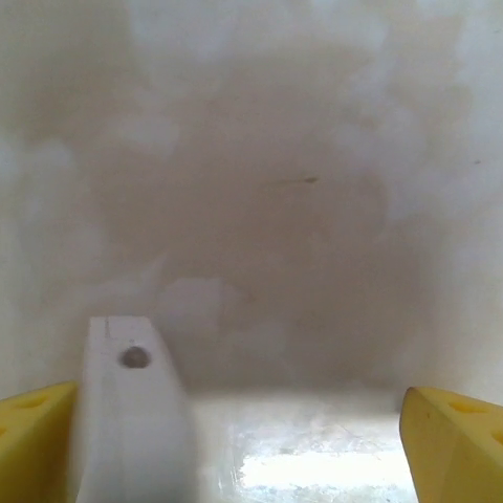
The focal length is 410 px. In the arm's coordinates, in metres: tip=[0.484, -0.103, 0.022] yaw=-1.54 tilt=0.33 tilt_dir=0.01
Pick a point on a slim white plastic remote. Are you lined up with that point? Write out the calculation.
Slim white plastic remote: pixel (138, 379)
Going straight down, the gripper lands at: (247, 395)
Offset right in the image: about -0.021 m
Offset up in the image: about 0.014 m
Image right, in the arm's axes = (cos(yaw), sin(yaw)) = (cos(-1.54), sin(-1.54)) = (0.031, -1.000)
Image up, in the arm's axes = (-sin(yaw), cos(yaw)) = (1.000, 0.031)
Move = offset right * image right + offset up * image up = -0.021 * (0.031, -1.000) + 0.014 * (1.000, 0.031) = (0.013, 0.021) m
Target = tip + move = (0.484, -0.103) + (0.013, 0.021) = (0.497, -0.082) m
Distance to move = sqrt(0.013^2 + 0.021^2) = 0.025 m
Lined up (within 0.02 m)? 0.025 >= 0.02, so no
